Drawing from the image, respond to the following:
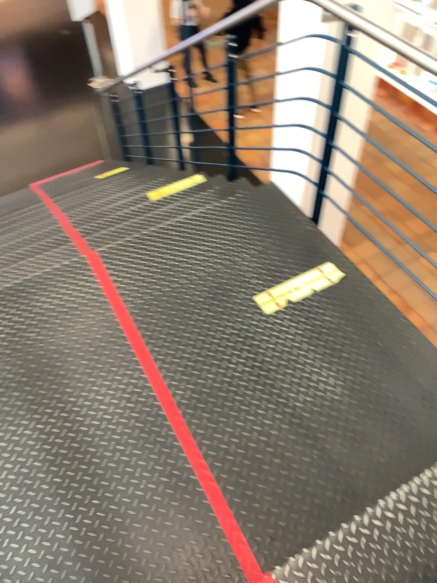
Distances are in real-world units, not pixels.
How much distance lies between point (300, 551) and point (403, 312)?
1.02 m

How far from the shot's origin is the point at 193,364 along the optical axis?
1.89 meters

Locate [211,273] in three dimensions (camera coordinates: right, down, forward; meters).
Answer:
(-0.03, -0.05, 2.18)

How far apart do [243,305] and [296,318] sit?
0.23 m

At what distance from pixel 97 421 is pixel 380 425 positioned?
1002 millimetres

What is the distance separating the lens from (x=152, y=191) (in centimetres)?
337

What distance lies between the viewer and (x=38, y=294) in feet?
7.23

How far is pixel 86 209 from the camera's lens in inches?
128

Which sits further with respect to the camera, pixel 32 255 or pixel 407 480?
pixel 32 255

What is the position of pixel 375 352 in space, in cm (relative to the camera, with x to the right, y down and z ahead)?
(61, 26, 189)

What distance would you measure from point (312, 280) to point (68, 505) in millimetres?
1286

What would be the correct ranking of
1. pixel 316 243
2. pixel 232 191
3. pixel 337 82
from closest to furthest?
pixel 337 82
pixel 316 243
pixel 232 191

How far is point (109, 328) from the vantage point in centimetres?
202

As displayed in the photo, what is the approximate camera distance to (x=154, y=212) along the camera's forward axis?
2754 millimetres

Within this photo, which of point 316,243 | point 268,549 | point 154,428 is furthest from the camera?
point 316,243

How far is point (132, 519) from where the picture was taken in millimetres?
1543

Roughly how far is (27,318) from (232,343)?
2.93 ft

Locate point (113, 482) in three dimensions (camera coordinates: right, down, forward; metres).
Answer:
(-0.34, 0.66, 1.62)

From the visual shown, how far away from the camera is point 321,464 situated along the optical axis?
5.33ft

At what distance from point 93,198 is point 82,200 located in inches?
3.4

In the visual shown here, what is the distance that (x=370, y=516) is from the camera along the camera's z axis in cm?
138

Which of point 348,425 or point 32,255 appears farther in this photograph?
point 32,255

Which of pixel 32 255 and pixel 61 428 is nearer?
pixel 61 428
